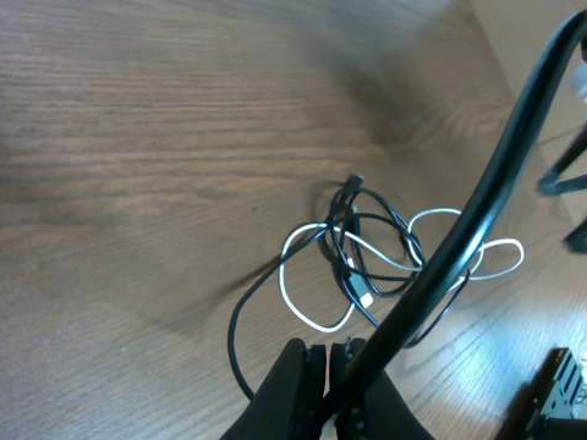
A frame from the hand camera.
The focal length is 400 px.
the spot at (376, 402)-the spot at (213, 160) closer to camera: the spot at (376, 402)
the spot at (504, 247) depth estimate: 62.5 centimetres
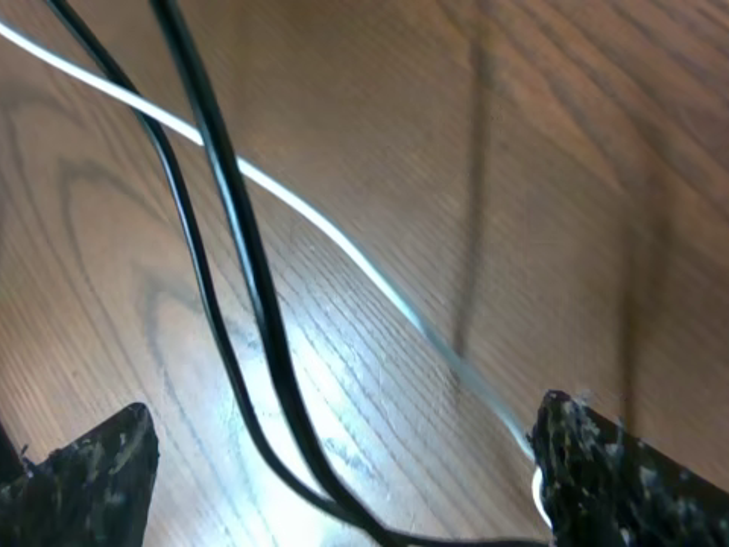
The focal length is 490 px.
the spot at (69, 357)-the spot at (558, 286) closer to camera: the spot at (558, 286)
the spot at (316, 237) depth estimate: 27.4 centimetres
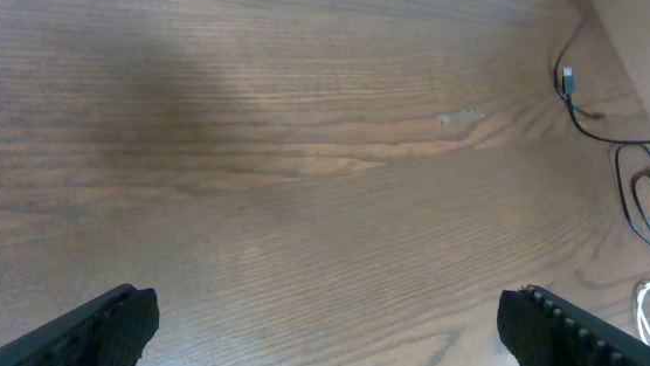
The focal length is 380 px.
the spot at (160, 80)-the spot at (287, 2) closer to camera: the spot at (160, 80)
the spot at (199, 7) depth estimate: 36.5 centimetres
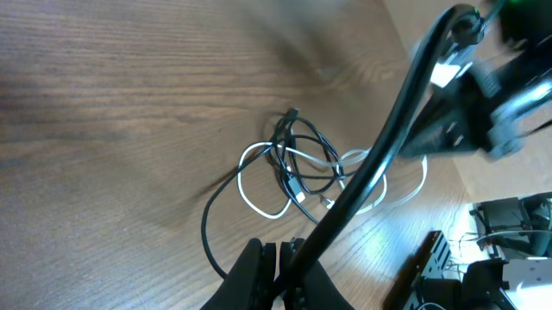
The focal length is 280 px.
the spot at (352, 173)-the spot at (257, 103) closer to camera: the spot at (257, 103)
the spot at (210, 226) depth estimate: 31.1 centimetres
